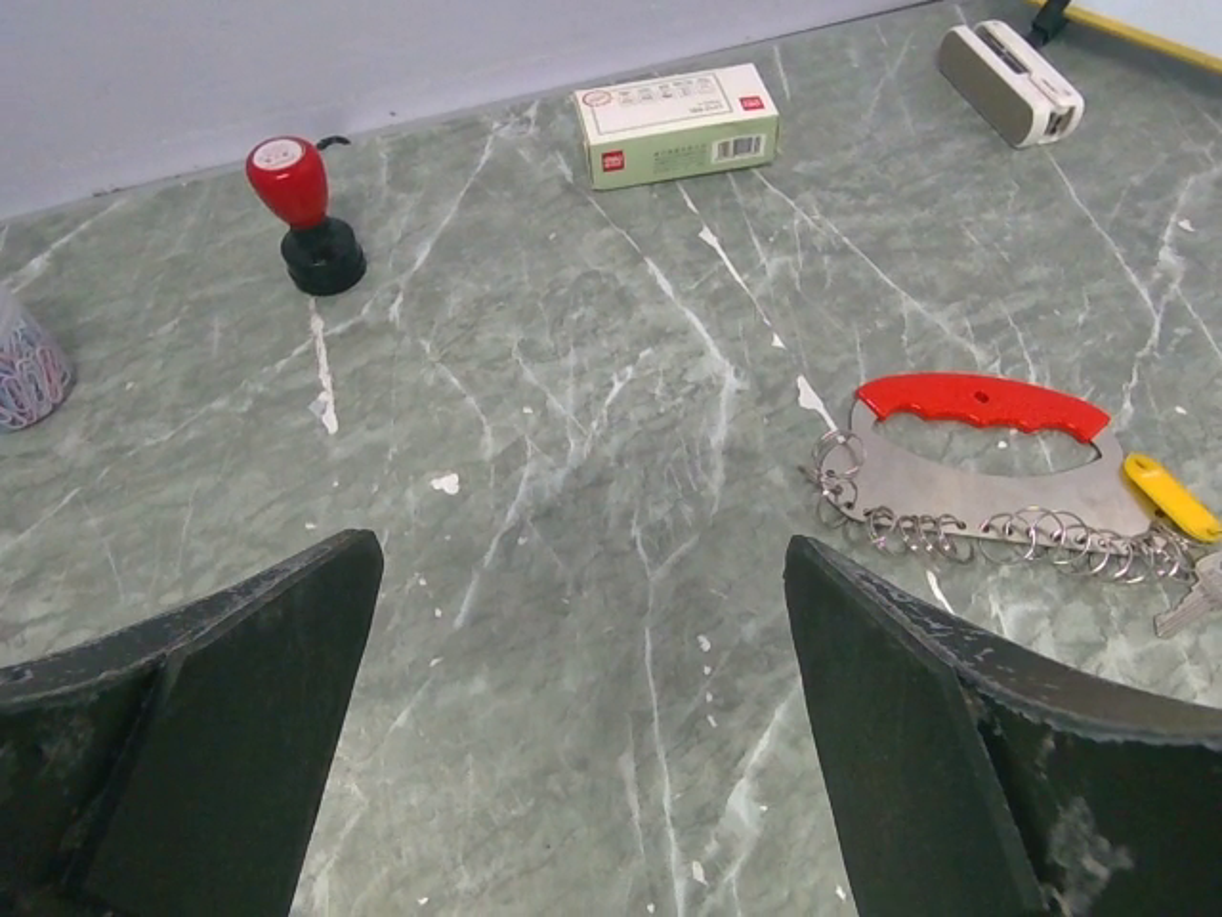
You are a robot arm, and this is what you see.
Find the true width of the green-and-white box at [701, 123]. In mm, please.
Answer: 58 mm
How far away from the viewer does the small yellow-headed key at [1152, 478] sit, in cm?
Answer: 33.0 cm
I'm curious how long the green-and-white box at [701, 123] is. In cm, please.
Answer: 11.0 cm
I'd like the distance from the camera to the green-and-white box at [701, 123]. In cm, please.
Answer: 42.0 cm
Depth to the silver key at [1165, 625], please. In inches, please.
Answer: 11.8 in
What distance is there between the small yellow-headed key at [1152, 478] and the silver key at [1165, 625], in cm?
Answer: 6.8 cm
